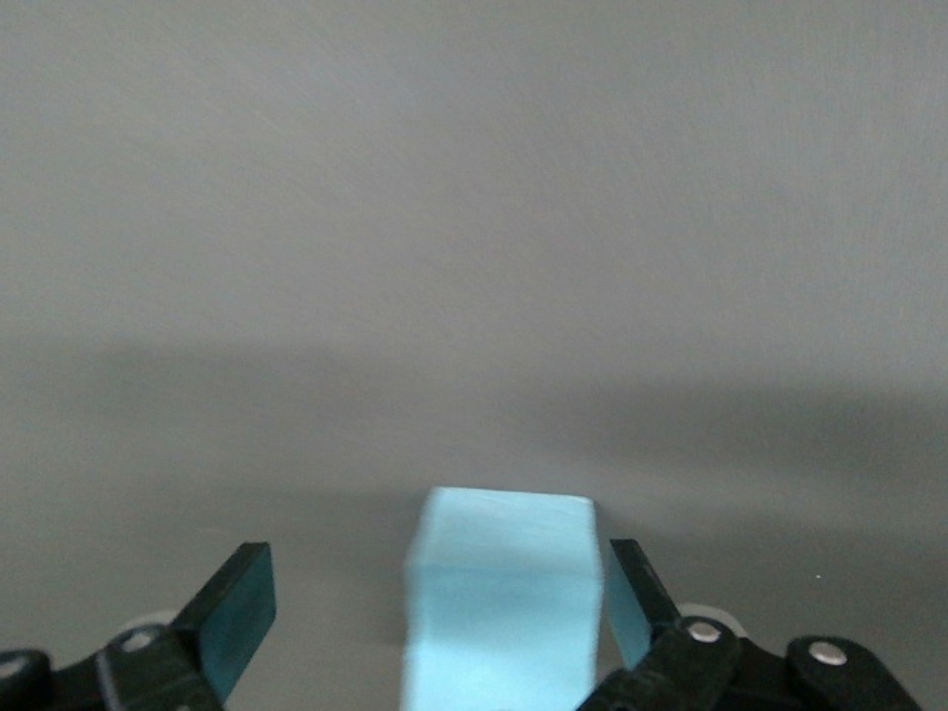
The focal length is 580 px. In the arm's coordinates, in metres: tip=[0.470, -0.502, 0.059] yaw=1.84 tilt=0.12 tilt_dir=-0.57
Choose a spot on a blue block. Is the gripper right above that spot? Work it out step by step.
Blue block: at (501, 599)
Going straight down, the gripper lands at: (467, 490)
Offset right in the image ≈ 0.016 m
Offset up in the image ≈ -0.018 m
Image right, in the arm's axes = (cos(yaw), sin(yaw)) = (cos(1.84), sin(1.84)) = (-0.266, 0.964)
Image up, in the arm's axes = (-sin(yaw), cos(yaw)) = (-0.964, -0.266)
Move = offset right × image right + offset up × image up = 0.016 × (-0.266, 0.964) + (-0.018) × (-0.964, -0.266) = (0.013, 0.020) m
Target = tip + move = (0.470, -0.502) + (0.013, 0.020) = (0.483, -0.482) m
Distance to move = √(0.013² + 0.020²) = 0.024 m
Lined up (within 0.02 m)? 0.024 ≥ 0.02, so no
